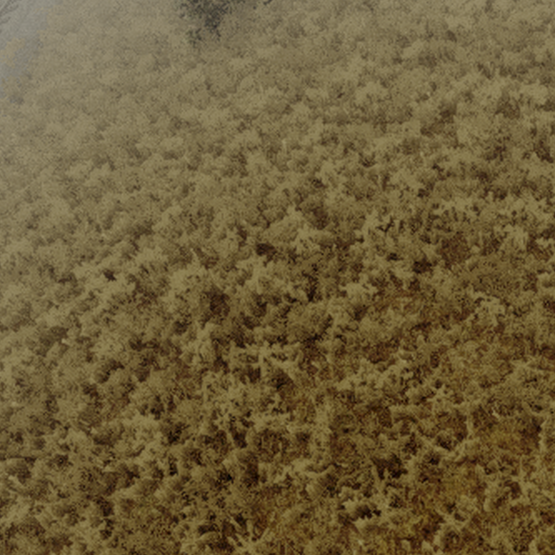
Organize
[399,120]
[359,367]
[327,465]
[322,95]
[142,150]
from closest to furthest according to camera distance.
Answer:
1. [327,465]
2. [359,367]
3. [399,120]
4. [322,95]
5. [142,150]

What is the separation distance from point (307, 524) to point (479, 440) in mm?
2160

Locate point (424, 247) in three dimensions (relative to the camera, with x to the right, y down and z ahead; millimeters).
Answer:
(2136, -458, 7578)

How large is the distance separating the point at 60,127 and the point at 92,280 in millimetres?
5983

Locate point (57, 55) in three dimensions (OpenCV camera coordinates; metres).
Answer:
(-6.65, -6.80, 16.10)

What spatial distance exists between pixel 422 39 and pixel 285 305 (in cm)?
656

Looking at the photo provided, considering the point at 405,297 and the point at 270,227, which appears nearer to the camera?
the point at 405,297

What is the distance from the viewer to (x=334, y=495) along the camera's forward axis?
6.11 m

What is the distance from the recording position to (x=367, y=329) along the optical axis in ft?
22.7

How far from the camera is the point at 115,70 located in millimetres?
14895

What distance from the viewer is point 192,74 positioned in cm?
1237

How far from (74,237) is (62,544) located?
5123 millimetres

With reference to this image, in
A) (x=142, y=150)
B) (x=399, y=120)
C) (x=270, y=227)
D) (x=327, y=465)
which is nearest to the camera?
(x=327, y=465)

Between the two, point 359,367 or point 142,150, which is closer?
point 359,367

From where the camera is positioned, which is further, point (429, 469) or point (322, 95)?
point (322, 95)

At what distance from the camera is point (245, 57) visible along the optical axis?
12364mm

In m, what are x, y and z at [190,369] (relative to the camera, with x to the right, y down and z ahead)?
(-1.21, 1.26, 7.85)

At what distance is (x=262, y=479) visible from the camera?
6.77m

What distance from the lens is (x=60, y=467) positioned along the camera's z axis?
25.5 feet

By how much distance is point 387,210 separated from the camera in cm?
832

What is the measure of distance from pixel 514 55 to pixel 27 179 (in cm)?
1075

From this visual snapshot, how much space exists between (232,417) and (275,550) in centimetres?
175

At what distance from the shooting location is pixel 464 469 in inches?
237
